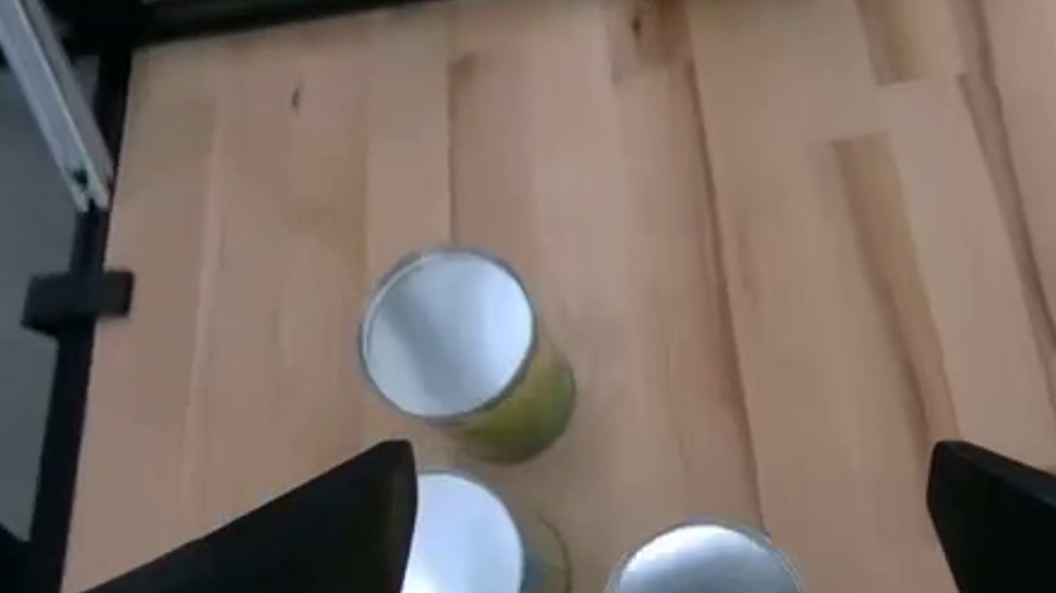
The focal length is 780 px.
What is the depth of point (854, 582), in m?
0.335
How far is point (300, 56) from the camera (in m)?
0.461
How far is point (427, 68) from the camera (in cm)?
44.7
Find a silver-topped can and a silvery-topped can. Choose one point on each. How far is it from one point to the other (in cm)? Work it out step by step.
Silver-topped can: pixel (485, 574), depth ≈ 25.7 cm
Silvery-topped can: pixel (464, 362), depth ≈ 28.1 cm
Offset across the image ≈ 7.0 cm
Depth offset = 28.1 - 25.7 = 2.4 cm
Distance = √(offset across the image² + depth offset²) = √(7.0² + 2.4²) = 7.4 cm
